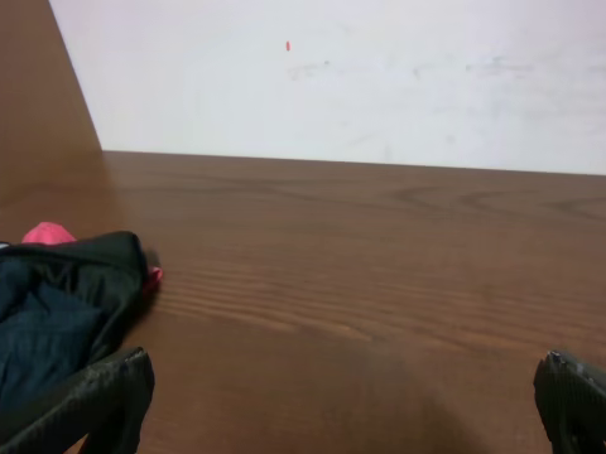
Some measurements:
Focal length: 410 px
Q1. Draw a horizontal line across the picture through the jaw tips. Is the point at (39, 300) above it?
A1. yes

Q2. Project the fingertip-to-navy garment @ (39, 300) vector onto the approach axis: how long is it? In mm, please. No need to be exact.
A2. 193 millimetres

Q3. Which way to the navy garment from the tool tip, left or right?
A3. left

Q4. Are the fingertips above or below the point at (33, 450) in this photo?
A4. above

